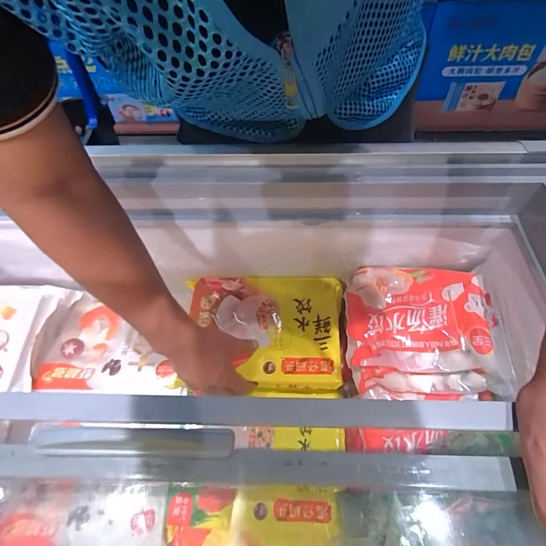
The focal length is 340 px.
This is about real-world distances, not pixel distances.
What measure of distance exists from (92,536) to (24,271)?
474 millimetres

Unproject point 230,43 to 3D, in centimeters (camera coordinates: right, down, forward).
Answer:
(-2.1, -11.7, 17.2)

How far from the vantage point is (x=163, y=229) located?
53.8cm

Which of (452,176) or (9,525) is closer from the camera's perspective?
(452,176)

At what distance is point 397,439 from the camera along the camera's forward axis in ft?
1.673

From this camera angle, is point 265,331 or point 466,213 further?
point 265,331

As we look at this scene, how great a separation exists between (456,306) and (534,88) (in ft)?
4.817

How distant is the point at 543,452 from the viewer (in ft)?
0.679

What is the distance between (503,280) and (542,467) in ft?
1.220

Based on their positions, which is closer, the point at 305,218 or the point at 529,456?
the point at 529,456

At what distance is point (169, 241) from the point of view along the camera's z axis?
1.848ft

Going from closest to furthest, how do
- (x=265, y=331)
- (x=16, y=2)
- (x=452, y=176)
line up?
(x=16, y=2)
(x=452, y=176)
(x=265, y=331)

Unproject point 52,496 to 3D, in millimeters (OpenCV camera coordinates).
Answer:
(-340, 346, 552)

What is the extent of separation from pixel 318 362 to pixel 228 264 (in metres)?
0.235

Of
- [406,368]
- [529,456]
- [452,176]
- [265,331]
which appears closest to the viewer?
[529,456]

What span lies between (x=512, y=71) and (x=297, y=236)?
142.7 cm

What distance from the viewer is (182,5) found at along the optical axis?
0.160 metres

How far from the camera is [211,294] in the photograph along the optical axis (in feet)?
2.125

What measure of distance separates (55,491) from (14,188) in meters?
0.505

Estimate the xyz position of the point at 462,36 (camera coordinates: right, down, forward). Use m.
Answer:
(0.764, -0.954, 1.302)

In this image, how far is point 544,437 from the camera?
21.0 centimetres

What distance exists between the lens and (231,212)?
1.660 feet

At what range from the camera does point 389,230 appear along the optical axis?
0.516 meters
